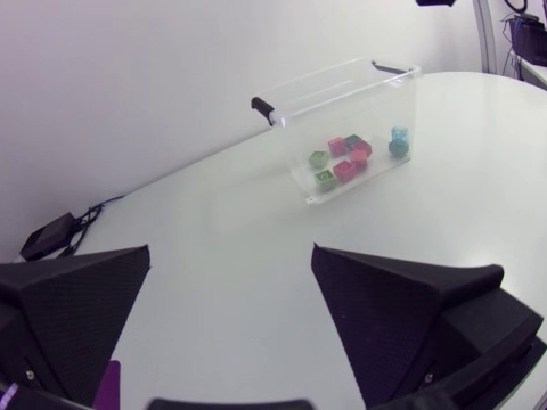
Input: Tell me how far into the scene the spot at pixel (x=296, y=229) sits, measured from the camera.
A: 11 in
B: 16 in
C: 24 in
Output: B
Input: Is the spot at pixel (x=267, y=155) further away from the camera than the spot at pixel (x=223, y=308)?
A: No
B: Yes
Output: B
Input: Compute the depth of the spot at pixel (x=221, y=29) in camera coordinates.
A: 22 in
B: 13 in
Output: A
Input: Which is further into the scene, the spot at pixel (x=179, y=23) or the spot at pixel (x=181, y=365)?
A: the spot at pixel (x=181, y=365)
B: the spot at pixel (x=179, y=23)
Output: B
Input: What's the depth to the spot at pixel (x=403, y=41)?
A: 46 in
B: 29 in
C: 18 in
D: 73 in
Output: B
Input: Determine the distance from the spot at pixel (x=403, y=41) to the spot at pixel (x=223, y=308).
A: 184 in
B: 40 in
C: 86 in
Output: B
